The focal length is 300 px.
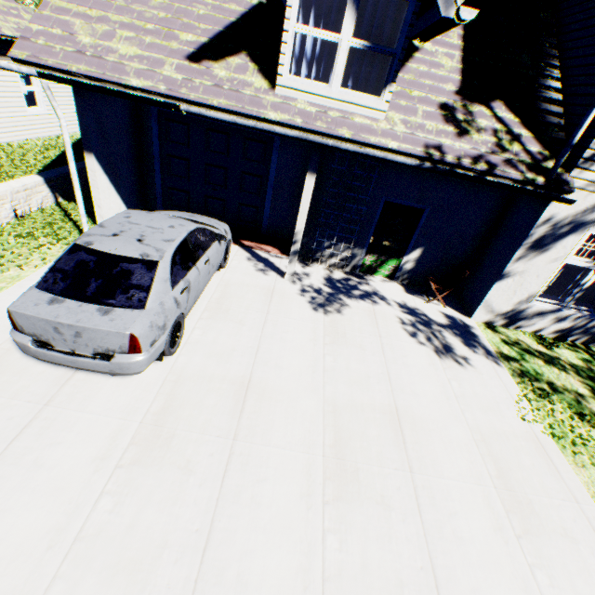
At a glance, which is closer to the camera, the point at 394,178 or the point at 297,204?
the point at 394,178

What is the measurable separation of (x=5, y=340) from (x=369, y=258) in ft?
25.8

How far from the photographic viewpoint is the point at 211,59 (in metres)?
5.64

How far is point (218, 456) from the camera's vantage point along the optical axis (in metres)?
3.82

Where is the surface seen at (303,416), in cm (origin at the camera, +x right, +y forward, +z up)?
(9, 454, -181)

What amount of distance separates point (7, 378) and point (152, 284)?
91.2 inches

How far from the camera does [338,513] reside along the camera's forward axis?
3570 millimetres

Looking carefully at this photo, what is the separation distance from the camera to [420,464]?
4.29m

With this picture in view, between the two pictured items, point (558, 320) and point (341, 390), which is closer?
point (341, 390)

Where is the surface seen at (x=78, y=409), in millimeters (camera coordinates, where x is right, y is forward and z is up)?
(-2904, 3945, -1486)

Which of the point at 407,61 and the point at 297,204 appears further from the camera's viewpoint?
the point at 297,204

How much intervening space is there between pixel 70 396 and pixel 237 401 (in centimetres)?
225

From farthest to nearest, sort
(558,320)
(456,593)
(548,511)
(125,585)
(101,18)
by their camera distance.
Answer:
1. (558,320)
2. (101,18)
3. (548,511)
4. (456,593)
5. (125,585)

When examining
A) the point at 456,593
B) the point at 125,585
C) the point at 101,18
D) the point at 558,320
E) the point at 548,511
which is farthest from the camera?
the point at 558,320

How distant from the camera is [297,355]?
554 cm

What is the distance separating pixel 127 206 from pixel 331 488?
8670 millimetres

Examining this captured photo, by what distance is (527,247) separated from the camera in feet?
21.9

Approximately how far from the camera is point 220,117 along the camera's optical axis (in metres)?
5.31

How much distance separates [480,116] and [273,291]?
561cm

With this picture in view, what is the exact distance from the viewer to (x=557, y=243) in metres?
6.56

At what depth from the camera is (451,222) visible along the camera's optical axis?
25.4 ft

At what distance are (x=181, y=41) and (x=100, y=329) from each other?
5.65 metres

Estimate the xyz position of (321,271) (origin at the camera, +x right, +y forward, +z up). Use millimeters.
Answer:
(668, 8383, 747)
